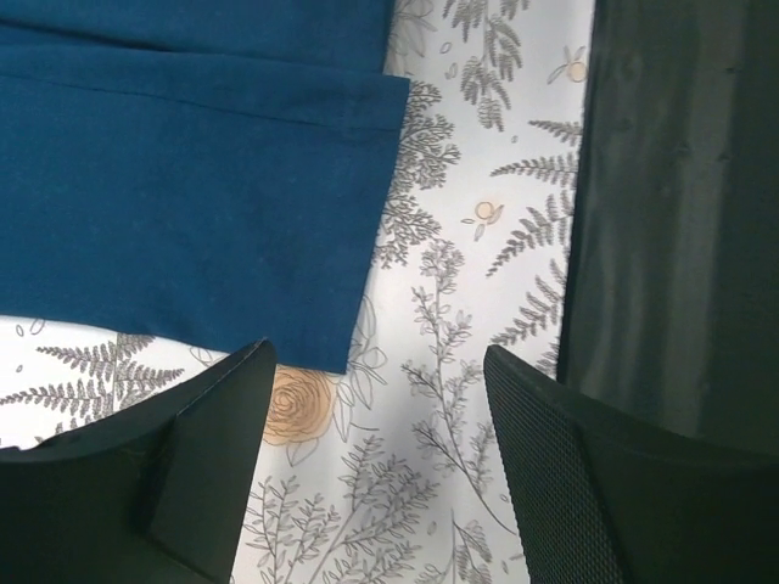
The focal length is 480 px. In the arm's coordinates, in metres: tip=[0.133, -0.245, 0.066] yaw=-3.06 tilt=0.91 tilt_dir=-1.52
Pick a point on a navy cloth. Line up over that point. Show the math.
Navy cloth: at (192, 195)
Where the gripper would land: (371, 342)
Offset right in the picture ≈ -0.074 m
Offset up in the picture ≈ 0.060 m
Picture right, in the arm's axes = (cos(yaw), sin(yaw)) = (cos(-3.06), sin(-3.06)) = (-0.997, -0.082)
Picture up, in the arm's axes = (-sin(yaw), cos(yaw)) = (0.082, -0.997)
Move = offset right × picture right + offset up × picture up = -0.074 × (-0.997, -0.082) + 0.060 × (0.082, -0.997) = (0.079, -0.054) m
Goal = tip + move = (0.133, -0.245) + (0.079, -0.054) = (0.212, -0.299) m
Length of the move = √(0.079² + (-0.054)²) = 0.096 m
Lined up already (within 0.02 m)? 0.096 ≥ 0.02, so no
